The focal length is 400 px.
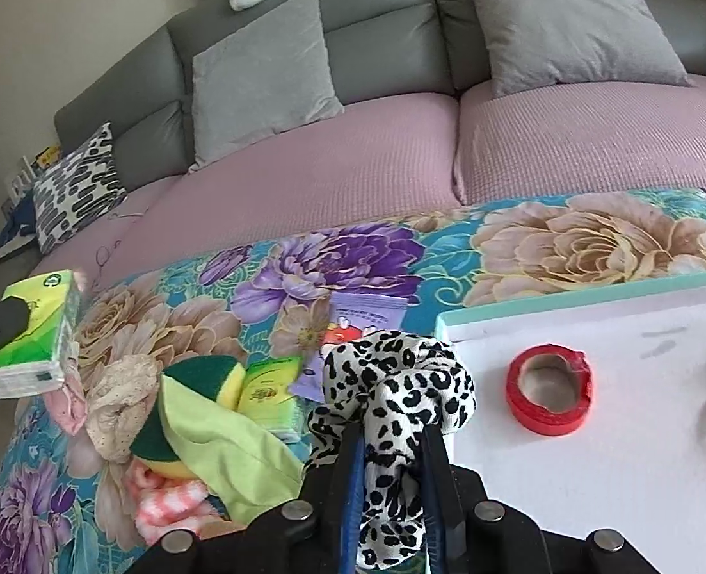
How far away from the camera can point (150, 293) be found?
49.7 centimetres

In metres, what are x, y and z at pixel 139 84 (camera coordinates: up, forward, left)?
(0.707, 1.077, 0.737)

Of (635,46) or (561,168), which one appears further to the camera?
(635,46)

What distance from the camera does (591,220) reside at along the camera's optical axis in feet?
1.02

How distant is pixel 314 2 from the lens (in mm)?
792

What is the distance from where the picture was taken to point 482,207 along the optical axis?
0.38 meters

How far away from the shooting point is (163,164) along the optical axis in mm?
1119

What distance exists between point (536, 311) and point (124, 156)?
135.5 centimetres

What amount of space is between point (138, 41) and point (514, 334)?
1631 mm

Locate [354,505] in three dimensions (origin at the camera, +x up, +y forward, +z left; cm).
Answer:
(-5.1, 8.2, 0.0)

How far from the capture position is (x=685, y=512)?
0.12 metres

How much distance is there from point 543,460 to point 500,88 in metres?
0.66

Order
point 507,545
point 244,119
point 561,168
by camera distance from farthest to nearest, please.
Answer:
point 244,119
point 561,168
point 507,545

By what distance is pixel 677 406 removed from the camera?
16.5cm

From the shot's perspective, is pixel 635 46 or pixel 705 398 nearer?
pixel 705 398

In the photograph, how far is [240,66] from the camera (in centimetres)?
82.5

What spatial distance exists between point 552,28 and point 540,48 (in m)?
0.06
